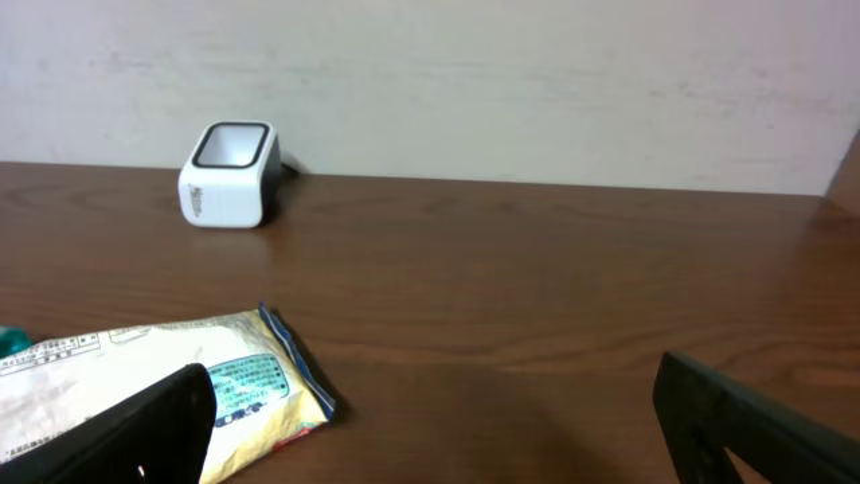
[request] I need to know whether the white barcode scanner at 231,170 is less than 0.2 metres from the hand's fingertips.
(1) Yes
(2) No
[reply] (2)
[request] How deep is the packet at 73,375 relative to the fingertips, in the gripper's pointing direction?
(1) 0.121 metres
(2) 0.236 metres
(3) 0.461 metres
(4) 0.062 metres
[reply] (1)
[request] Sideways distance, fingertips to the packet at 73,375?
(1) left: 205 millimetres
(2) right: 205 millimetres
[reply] (1)
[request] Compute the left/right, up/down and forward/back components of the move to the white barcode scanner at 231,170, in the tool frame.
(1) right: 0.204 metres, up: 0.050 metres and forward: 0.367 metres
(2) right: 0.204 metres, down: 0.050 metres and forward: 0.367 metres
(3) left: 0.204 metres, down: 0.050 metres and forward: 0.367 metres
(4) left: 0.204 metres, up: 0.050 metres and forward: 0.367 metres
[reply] (3)
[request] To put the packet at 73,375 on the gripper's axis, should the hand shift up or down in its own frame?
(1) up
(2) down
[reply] (2)
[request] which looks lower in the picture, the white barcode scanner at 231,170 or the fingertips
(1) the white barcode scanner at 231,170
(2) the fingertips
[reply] (2)
